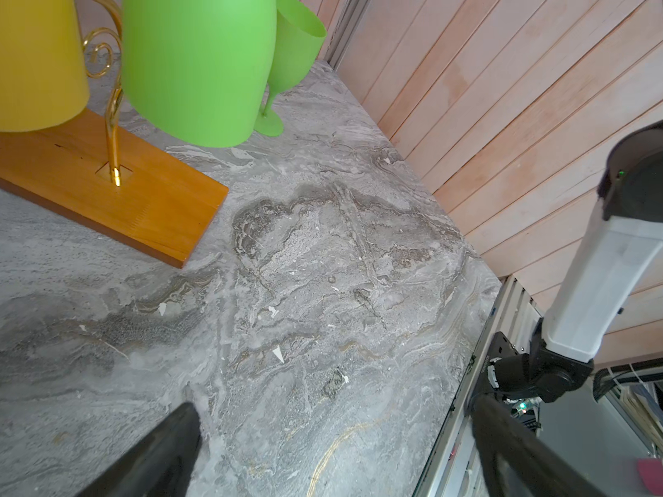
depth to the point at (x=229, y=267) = 34.1 cm
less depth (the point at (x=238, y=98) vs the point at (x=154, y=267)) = the point at (x=238, y=98)
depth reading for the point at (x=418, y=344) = 43.0 cm
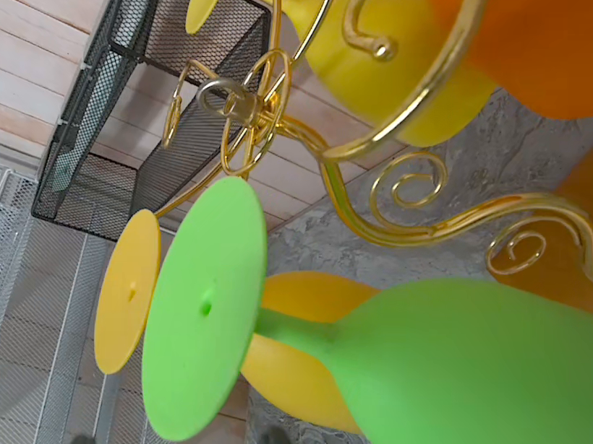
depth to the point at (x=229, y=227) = 14.9 cm
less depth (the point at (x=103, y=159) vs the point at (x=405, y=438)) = the point at (x=405, y=438)
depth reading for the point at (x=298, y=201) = 77.2 cm
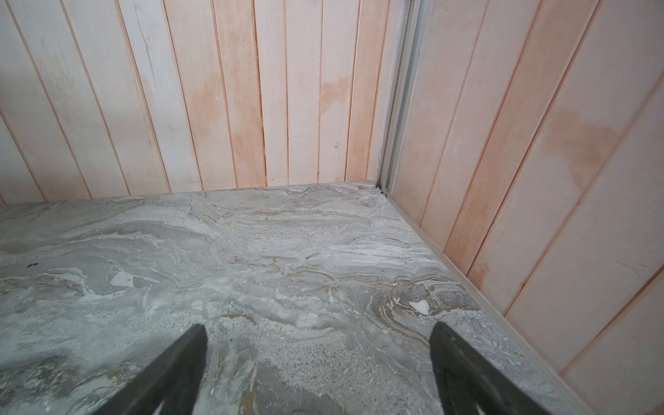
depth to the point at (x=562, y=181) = 23.4 cm
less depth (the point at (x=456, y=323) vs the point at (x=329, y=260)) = the point at (x=456, y=323)
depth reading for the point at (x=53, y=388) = 19.2 cm
